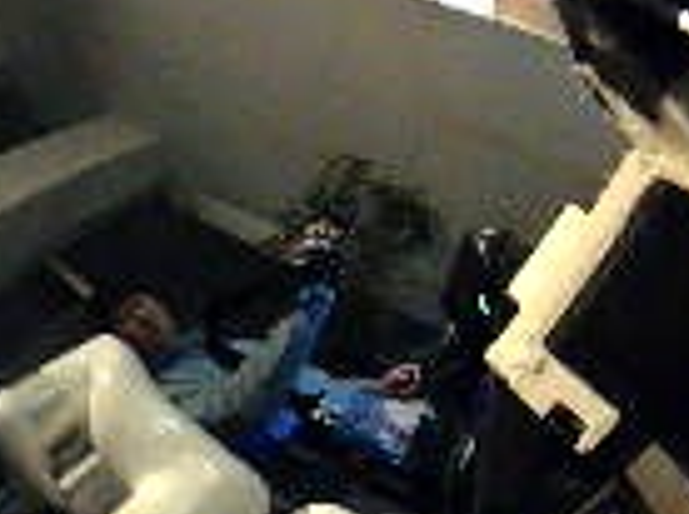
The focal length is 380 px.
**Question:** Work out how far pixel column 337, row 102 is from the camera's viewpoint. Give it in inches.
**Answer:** The depth is 78.8 in.

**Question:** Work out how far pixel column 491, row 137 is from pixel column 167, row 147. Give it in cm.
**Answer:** I get 243.7 cm.

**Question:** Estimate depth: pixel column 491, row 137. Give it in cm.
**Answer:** Its depth is about 171.7 cm.

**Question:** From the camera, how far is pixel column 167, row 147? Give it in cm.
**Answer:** 286.0 cm.

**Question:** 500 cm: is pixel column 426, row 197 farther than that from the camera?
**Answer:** No

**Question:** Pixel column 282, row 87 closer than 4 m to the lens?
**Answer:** Yes

